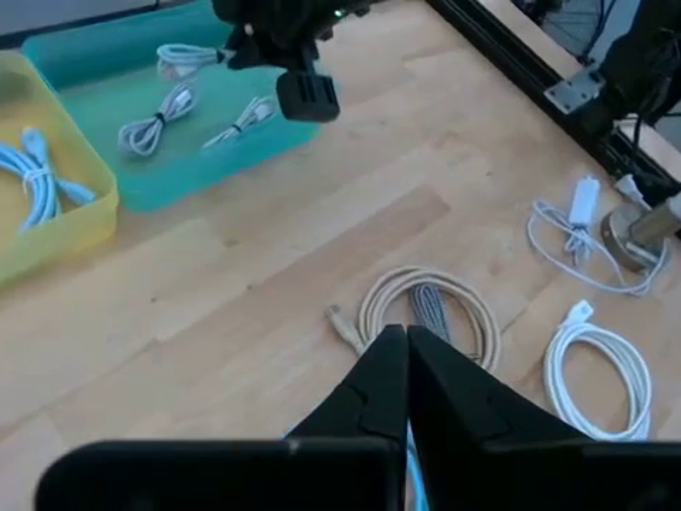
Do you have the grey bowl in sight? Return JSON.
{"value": false}

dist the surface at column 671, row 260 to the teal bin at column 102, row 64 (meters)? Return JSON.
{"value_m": 0.750}

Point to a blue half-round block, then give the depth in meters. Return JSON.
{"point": null, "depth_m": null}

